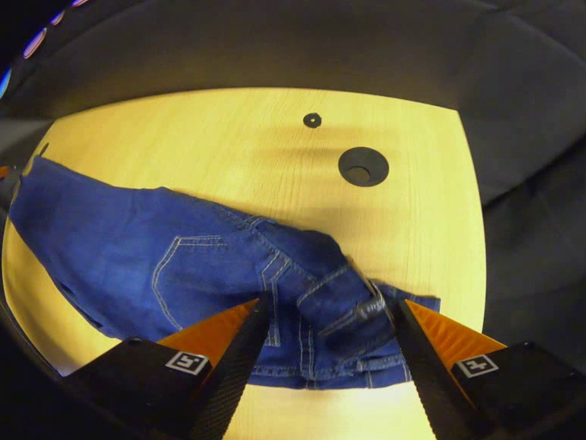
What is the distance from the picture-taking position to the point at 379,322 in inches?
5.35

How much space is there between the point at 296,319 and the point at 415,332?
100mm

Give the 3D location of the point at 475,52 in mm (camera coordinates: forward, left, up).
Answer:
(140, -200, 216)

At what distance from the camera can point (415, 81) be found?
0.769ft

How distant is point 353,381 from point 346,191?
0.674ft

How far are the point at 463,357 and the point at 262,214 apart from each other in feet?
0.688

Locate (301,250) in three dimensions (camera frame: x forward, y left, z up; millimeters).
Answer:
(191, -7, -29)

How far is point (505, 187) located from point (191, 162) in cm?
59.1

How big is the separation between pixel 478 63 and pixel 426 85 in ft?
0.289

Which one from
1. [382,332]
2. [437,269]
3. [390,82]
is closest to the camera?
[382,332]

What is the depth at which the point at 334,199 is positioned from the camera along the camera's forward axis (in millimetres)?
237

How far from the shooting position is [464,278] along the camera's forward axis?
188 millimetres

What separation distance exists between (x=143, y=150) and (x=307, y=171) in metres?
0.259

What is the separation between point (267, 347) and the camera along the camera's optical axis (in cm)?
17.0

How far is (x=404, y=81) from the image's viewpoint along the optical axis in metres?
0.245

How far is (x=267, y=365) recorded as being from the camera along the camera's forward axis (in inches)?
6.47

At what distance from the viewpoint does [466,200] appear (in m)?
0.223

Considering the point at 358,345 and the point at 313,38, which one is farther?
the point at 313,38

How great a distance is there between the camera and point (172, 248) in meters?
0.219

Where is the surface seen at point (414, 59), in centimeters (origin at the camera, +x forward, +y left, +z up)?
(19.5, -13.9, 22.0)

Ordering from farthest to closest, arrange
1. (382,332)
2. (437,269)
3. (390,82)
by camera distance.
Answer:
(390,82) → (437,269) → (382,332)

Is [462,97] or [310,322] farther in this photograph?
[462,97]

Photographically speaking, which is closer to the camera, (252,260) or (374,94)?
(252,260)
